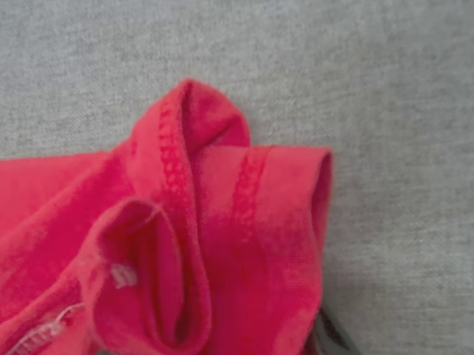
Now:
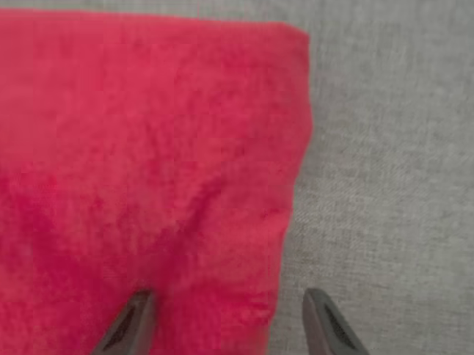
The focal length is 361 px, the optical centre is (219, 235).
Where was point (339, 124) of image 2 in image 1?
[435, 94]
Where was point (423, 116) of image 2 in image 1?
out of view
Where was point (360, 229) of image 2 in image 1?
out of view
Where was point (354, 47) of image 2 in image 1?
[428, 2]
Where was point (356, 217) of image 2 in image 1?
out of view
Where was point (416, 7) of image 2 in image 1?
out of view
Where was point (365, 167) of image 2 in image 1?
out of view
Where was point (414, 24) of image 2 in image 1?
out of view
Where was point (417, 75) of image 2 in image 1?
out of view
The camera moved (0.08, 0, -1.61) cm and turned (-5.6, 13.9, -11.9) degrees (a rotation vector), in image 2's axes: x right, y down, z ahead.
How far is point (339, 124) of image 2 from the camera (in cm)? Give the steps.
Match in image 1: (435, 94)
Lens distortion: small
Corrected for the turn = (435, 94) rotated by (5.6, -13.9, 11.9) degrees = (360, 107)
Parallax in x = 360 - 339 = 21 px
Pixels from centre = 360 - 219 = 141 px
Depth = (focal length * move right - pixels from centre * move ahead) / parallax = (361 * 0.08 - 141 * (-1.61)) / 21 = (28.88 - (-227.01)) / 21 = 255.89 / 21 = 12.2 cm
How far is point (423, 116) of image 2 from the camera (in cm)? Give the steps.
Match in image 1: out of view, so can't triangulate
Depth ≈ 11.3 cm
